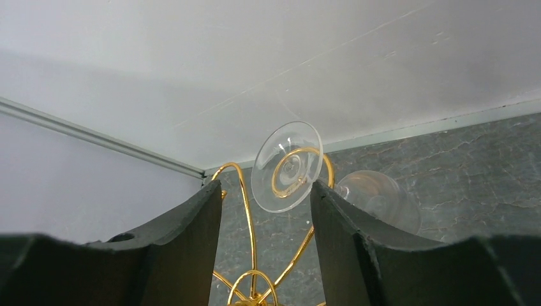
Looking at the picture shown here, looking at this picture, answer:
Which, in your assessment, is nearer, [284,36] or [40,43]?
[284,36]

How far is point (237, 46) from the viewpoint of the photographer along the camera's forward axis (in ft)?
1.28

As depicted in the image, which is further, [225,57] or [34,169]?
[34,169]

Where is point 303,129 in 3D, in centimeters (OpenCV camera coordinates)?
(2.4, -1.7, 19.8)

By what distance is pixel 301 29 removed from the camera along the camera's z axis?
345mm

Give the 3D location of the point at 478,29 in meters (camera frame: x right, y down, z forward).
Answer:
(0.235, -0.140, 0.307)

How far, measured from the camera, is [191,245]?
0.291 ft

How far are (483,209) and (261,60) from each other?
38.1 centimetres

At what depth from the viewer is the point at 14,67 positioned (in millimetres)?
518

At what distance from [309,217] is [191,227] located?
0.53 m

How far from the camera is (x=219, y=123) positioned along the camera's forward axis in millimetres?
632

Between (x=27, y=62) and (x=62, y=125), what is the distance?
0.900ft

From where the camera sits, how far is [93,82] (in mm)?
534

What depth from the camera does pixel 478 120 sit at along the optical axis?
1.395 ft

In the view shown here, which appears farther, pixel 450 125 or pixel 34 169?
pixel 34 169

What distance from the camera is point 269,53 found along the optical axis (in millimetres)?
394

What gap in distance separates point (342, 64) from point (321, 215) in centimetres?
32.4

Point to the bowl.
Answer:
(379,199)
